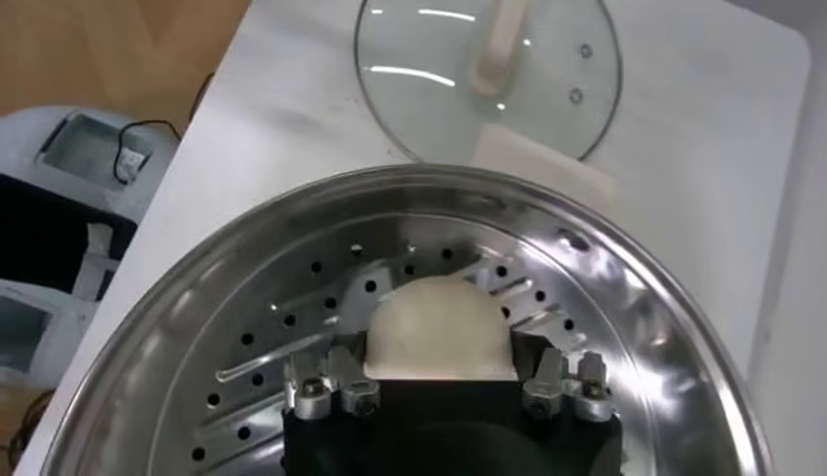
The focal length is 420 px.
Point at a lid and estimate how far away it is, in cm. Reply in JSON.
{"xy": [469, 64], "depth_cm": 43.9}
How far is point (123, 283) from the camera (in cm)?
37.2
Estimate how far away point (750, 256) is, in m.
0.442
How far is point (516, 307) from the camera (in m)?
0.249
